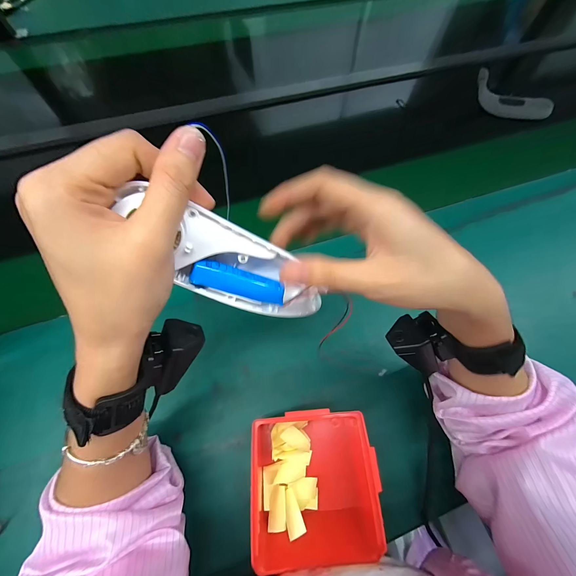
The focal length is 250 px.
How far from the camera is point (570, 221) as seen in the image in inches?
19.29

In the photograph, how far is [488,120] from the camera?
620mm

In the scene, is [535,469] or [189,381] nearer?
[535,469]

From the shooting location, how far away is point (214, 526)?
286 mm

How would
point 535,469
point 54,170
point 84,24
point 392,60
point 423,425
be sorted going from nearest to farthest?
point 54,170 < point 535,469 < point 423,425 < point 84,24 < point 392,60

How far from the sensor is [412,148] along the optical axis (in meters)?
0.851

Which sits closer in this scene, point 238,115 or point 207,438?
point 207,438

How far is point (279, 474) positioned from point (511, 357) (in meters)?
0.267

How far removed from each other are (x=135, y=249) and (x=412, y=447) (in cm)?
36.4

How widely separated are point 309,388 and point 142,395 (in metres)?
0.226

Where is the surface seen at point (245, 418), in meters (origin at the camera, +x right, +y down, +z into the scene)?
(-0.056, 0.173, 0.337)

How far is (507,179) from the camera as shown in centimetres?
60.8

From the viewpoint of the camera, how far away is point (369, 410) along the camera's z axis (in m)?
0.340

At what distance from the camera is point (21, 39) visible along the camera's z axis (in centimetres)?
69.8

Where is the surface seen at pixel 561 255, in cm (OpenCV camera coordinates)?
(53.4, -6.4, 49.5)

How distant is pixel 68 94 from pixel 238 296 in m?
1.947

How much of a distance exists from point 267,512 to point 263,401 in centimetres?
11.5

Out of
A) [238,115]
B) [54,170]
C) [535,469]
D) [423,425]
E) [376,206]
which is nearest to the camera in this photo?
[54,170]

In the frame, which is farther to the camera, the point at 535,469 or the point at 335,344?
the point at 335,344

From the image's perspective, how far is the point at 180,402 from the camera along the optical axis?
0.326 metres

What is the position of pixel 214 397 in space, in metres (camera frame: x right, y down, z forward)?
(-0.098, 0.147, 0.340)

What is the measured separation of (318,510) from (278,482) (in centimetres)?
5.2

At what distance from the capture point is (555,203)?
50.2cm
